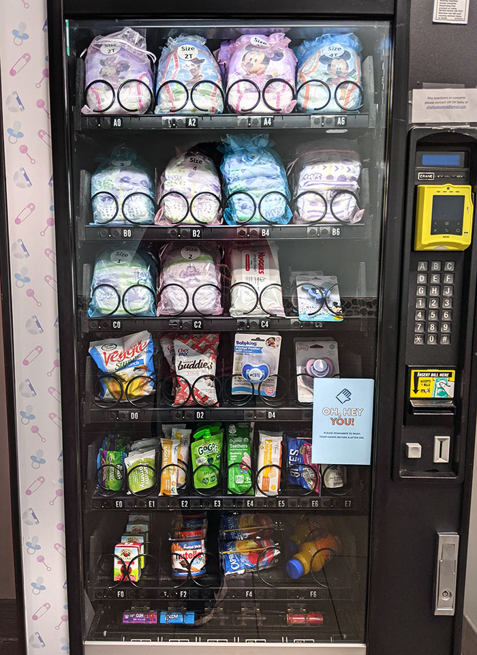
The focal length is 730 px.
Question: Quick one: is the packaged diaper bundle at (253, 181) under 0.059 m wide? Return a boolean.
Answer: False

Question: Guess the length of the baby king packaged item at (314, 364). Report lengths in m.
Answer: About 0.14 m

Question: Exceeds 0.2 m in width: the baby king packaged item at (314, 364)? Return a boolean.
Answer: False

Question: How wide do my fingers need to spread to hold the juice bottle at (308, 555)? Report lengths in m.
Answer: About 0.07 m

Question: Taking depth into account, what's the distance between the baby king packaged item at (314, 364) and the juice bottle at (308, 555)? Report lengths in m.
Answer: About 0.42 m

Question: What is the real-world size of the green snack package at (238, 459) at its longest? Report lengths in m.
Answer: About 0.15 m

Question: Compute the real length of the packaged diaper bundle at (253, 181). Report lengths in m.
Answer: About 0.19 m

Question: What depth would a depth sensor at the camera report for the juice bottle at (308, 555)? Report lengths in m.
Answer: About 1.57 m

